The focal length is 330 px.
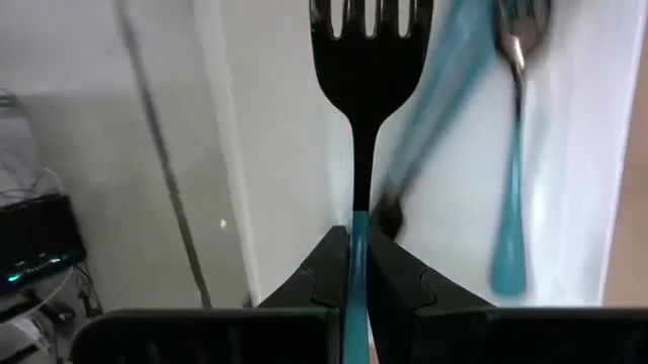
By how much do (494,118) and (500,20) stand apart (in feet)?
0.151

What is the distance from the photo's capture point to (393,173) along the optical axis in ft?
0.645

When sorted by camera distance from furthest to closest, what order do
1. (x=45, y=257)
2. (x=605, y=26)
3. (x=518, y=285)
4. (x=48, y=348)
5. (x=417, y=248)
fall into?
(x=48, y=348)
(x=45, y=257)
(x=417, y=248)
(x=518, y=285)
(x=605, y=26)

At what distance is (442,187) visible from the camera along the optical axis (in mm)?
187

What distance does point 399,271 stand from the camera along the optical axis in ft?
0.239

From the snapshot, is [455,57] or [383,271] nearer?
[383,271]

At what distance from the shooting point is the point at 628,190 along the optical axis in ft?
0.490

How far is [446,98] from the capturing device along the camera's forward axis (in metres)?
0.173

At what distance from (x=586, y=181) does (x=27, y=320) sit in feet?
11.816

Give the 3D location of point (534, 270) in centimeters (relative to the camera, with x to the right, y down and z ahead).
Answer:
(11.2, 4.6, 17.5)

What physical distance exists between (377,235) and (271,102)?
0.109m

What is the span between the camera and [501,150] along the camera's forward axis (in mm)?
169

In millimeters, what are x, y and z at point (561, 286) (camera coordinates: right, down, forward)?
(124, 54, 171)

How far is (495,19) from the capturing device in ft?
0.503

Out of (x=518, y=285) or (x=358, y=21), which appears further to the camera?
(x=518, y=285)

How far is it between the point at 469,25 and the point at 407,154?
7.1 centimetres

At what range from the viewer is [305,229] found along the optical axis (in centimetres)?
19.1
